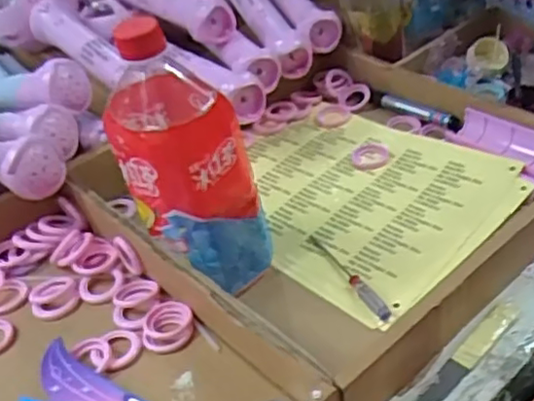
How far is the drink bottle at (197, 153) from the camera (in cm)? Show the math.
Edge pixels: (125, 18), (239, 292)
Physical span ≈ 22.4 cm
Apparent span = √((239 - 125)² + (292 - 18)²) = 297 px
Focal length ≈ 670 px
Distance from the camera = focal length × physical span / apparent span = 670 × 22.4 / 297 = 50.5 cm
